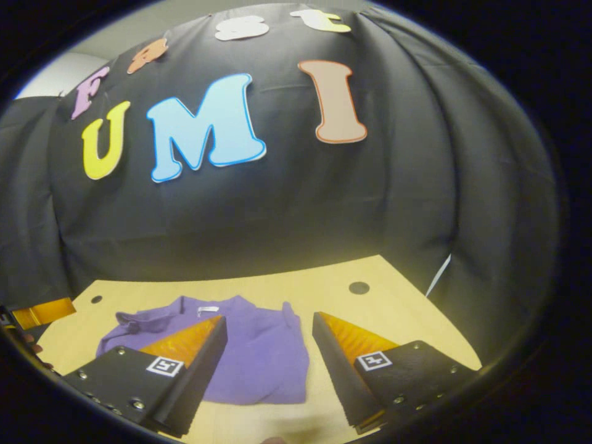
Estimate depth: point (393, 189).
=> 53.6 cm
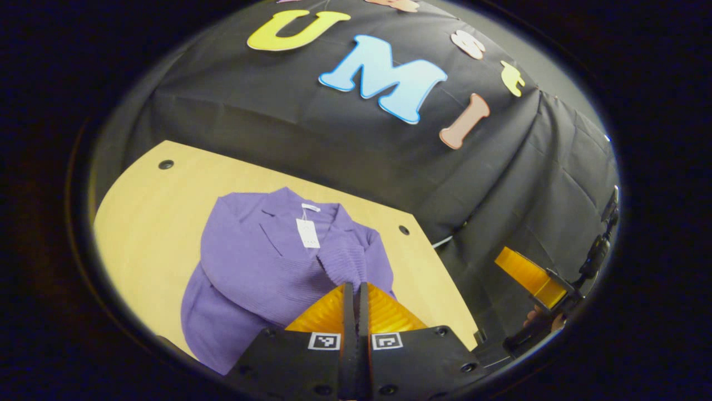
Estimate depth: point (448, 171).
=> 76.7 cm
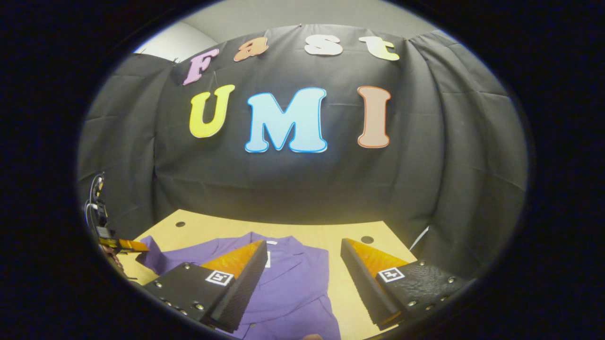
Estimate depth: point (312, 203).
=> 63.8 cm
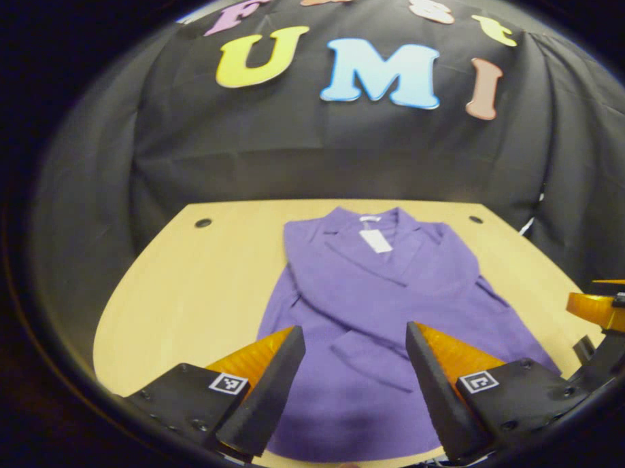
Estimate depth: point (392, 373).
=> 21.0 cm
